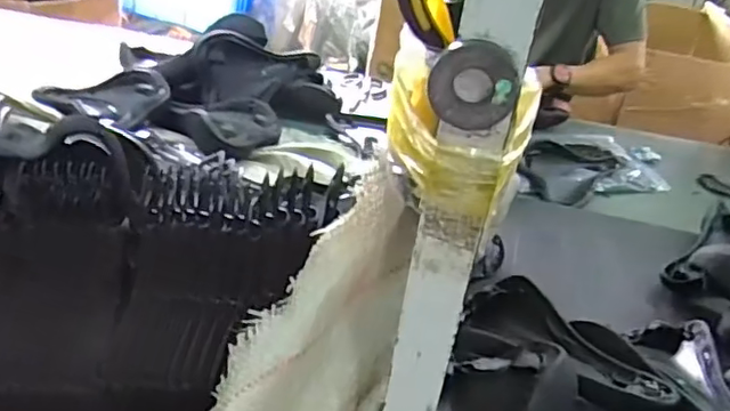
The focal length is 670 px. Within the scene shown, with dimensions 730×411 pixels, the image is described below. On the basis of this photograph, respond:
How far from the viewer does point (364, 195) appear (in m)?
0.541

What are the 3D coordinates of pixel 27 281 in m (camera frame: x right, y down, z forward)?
(-0.284, 0.064, 0.563)

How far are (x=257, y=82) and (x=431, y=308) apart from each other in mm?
880

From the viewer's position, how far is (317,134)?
1216mm

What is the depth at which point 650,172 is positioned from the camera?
1.255m

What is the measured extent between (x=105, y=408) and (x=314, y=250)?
24.8 cm

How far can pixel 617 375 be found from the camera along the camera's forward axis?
0.682m

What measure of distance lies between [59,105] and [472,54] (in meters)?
0.990

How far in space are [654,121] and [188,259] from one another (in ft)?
5.181

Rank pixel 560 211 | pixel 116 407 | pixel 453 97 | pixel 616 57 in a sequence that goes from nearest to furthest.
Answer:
pixel 453 97
pixel 116 407
pixel 560 211
pixel 616 57

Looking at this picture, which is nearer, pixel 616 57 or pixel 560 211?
pixel 560 211

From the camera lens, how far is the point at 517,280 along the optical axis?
78.8 cm

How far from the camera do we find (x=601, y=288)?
0.911 meters

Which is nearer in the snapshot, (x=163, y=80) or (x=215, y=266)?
(x=215, y=266)

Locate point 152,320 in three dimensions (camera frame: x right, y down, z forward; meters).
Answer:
(-0.185, 0.100, 0.582)

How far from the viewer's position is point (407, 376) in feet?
1.624

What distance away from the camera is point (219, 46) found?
1181 mm

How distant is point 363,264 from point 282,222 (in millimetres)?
77

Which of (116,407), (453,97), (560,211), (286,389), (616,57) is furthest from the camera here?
(616,57)

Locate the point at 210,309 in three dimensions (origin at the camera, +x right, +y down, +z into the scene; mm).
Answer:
(-135, 91, 585)

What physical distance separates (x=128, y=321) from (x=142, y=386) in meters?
0.063

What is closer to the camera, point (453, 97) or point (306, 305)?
point (453, 97)

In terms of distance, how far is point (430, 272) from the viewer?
44.6 centimetres
